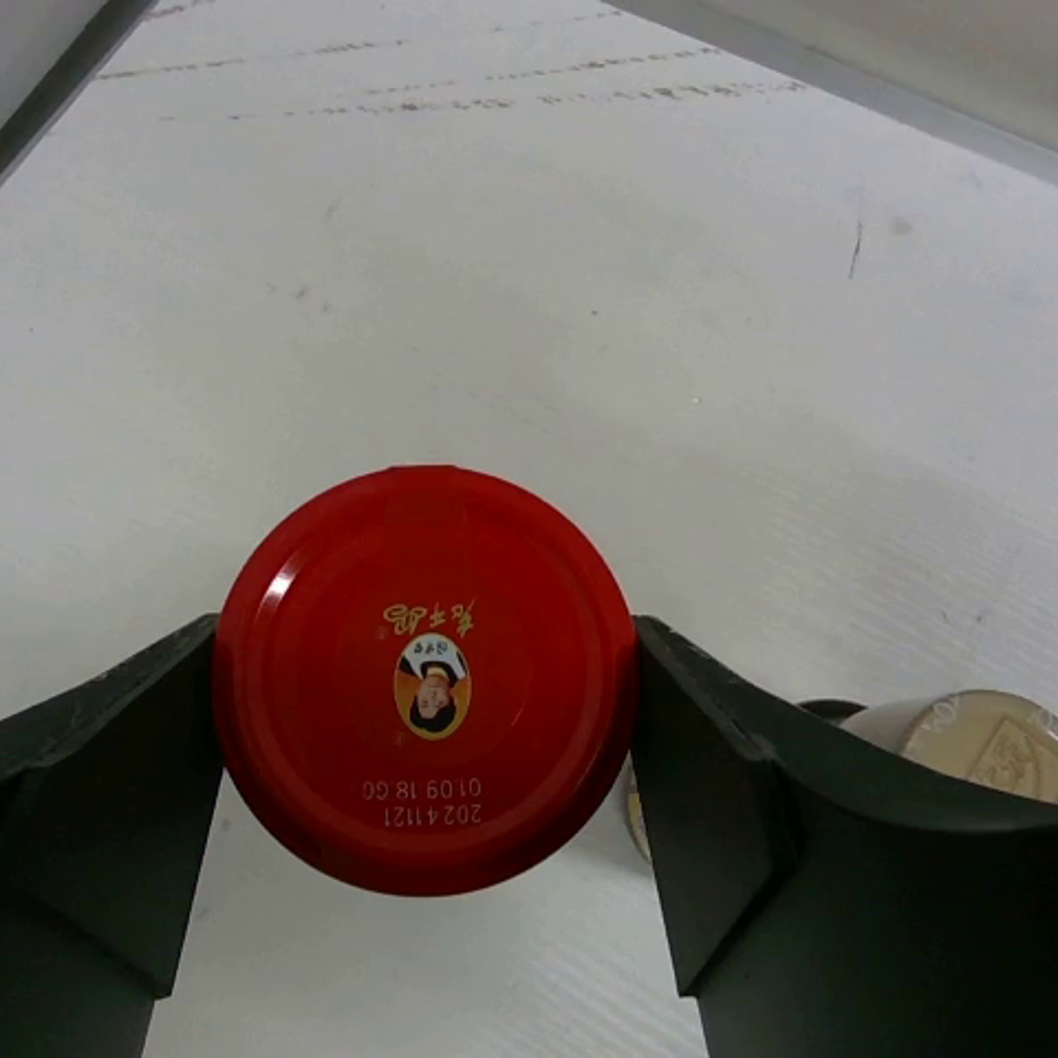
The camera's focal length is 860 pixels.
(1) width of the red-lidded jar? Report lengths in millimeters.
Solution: Approximately 63 mm
